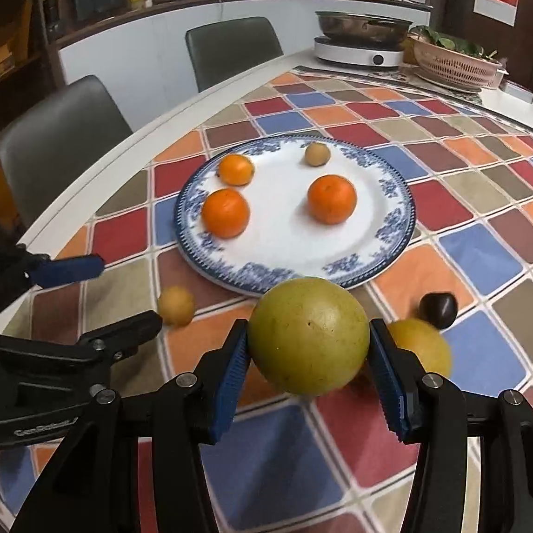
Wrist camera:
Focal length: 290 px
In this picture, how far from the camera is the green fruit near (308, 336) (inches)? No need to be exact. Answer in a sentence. In this image, the depth of the green fruit near (308, 336) is roughly 4 inches.
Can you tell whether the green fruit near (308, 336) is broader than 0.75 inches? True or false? True.
